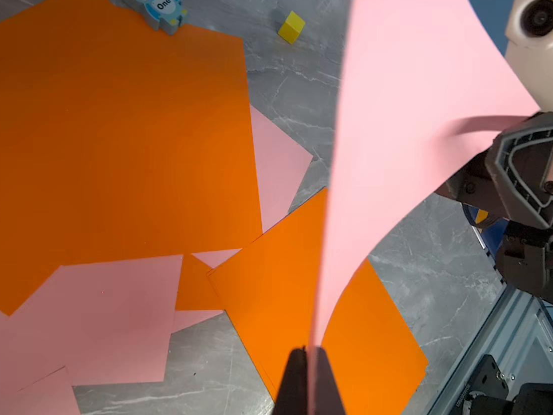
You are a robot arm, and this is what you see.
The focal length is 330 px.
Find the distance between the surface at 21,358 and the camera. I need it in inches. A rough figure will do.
It's 13 in away.
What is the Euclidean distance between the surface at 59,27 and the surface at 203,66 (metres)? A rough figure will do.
My estimate is 0.16 m.
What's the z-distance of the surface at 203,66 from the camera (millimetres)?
Depth: 461 mm.
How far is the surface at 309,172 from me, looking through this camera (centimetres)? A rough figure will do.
Close to 50 cm.
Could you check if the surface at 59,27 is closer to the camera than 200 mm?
No
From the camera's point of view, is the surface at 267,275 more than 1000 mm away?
No
